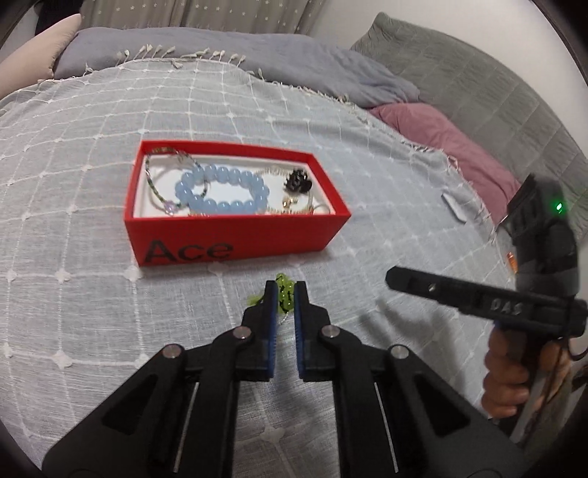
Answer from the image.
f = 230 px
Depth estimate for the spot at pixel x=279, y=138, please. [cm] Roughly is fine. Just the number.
35
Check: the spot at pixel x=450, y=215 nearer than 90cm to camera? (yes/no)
yes
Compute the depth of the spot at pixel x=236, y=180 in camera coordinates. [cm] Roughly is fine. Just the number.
19
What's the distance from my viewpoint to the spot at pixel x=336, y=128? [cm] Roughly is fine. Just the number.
42
